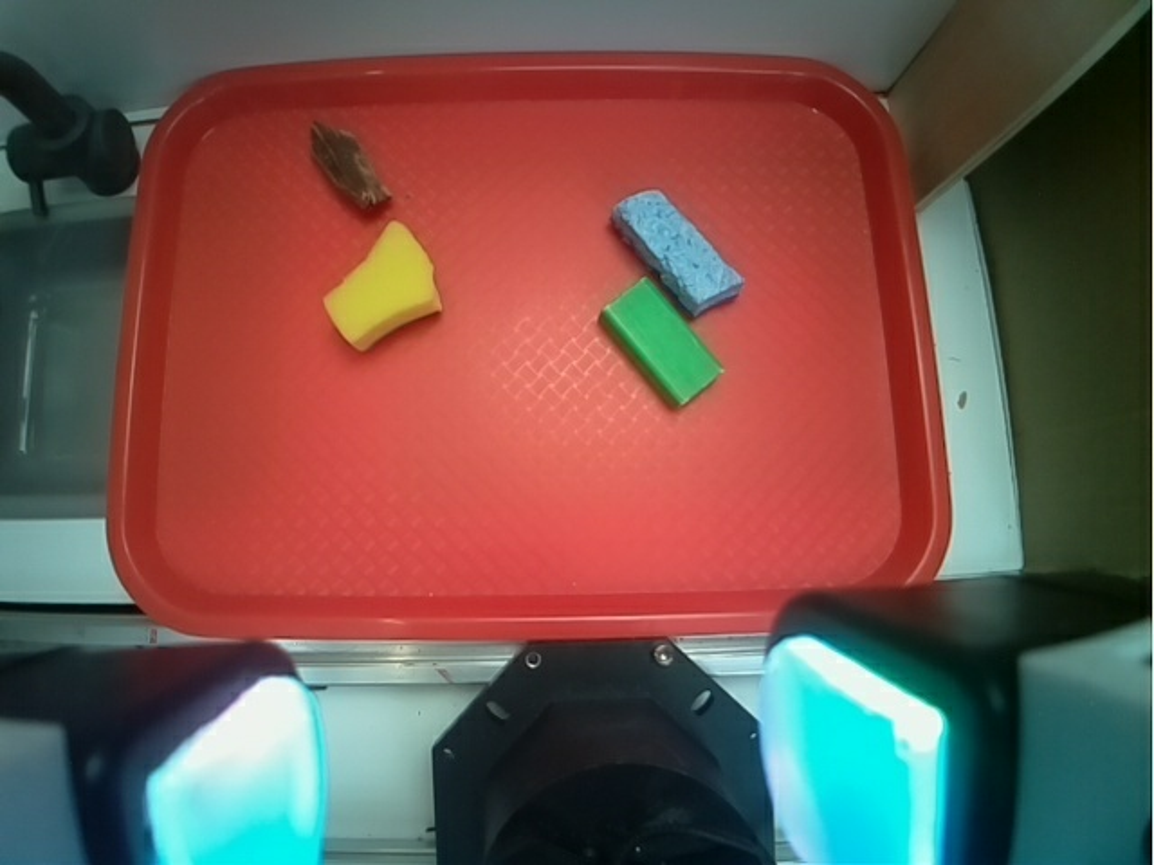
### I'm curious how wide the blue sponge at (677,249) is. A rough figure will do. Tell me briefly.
Around 32 millimeters, I'd say.

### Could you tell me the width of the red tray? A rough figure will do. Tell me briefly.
I'd say 413 millimeters.

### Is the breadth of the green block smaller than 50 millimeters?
Yep

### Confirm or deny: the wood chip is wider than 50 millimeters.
Nope

